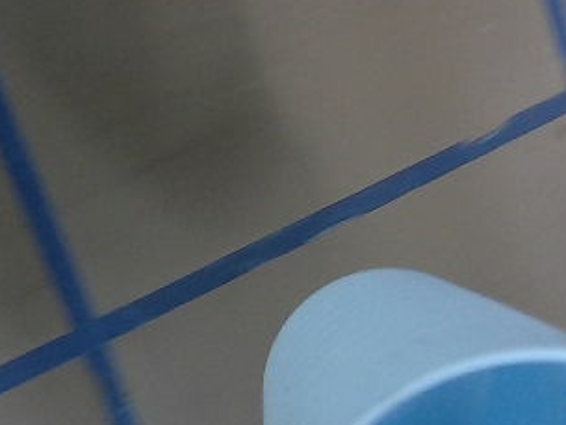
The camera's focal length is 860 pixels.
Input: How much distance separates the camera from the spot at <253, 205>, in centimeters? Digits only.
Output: 33.0
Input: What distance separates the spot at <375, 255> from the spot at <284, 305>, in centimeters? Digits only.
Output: 4.3
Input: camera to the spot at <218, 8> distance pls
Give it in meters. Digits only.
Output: 0.319
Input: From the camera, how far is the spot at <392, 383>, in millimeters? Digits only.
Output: 140
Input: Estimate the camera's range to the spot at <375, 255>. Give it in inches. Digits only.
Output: 13.8
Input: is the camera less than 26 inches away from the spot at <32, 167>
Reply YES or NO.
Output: YES
